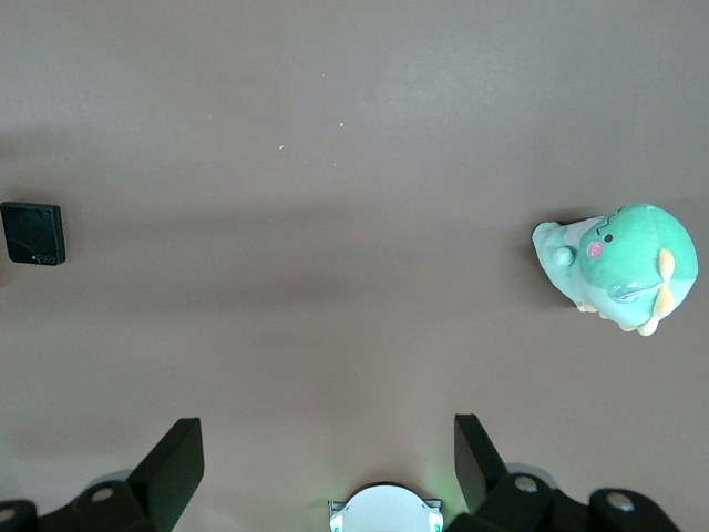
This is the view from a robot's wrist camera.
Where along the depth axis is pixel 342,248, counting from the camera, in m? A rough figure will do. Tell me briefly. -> The depth of pixel 342,248 is 0.59 metres.
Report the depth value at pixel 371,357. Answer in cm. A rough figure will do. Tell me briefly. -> From where the picture was taken, pixel 371,357 is about 63 centimetres away.
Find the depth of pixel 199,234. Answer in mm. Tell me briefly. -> The camera sees pixel 199,234 at a depth of 591 millimetres.
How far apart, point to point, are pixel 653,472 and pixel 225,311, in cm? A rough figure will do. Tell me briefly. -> Between pixel 653,472 and pixel 225,311, the distance is 71 centimetres.
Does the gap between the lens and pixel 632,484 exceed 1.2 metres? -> no
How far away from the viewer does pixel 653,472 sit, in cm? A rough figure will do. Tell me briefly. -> In this image, the depth of pixel 653,472 is roughly 67 centimetres.
